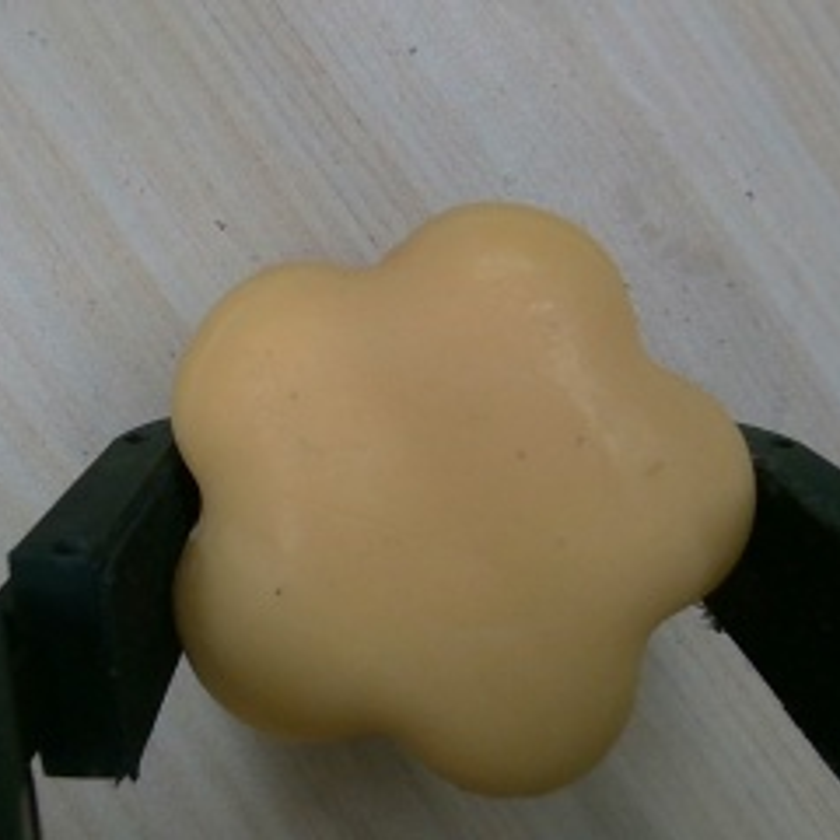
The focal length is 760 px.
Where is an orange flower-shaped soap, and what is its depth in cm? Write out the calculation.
Location: (477, 481)
Endpoints: (177, 404), (731, 566)
Size in pixels = sqrt((731 - 177)^2 + (566 - 404)^2) = 577 px
Physical size ≈ 5.8 cm
Distance = focal length * physical size / size in pixels = 760 * 5.8 / 577 = 7.6 cm
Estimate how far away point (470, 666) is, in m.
0.071
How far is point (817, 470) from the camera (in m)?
0.082
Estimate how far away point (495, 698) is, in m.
0.071
